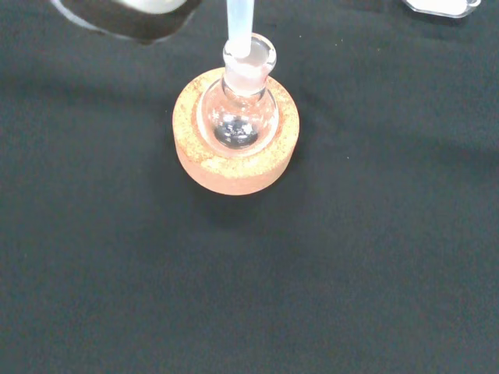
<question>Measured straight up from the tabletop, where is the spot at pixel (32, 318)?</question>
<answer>about 0.0 inches</answer>
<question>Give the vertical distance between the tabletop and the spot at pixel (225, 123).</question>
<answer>about 1.5 inches</answer>
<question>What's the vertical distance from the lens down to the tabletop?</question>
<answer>about 11.3 inches</answer>
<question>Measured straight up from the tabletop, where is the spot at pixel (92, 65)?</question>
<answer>about 0.0 inches</answer>
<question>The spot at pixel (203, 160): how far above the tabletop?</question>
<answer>about 1.1 inches</answer>
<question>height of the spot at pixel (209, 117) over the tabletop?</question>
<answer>about 1.5 inches</answer>
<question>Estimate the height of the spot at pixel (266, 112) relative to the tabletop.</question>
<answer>about 1.6 inches</answer>
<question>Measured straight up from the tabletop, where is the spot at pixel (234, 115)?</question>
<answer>about 1.8 inches</answer>
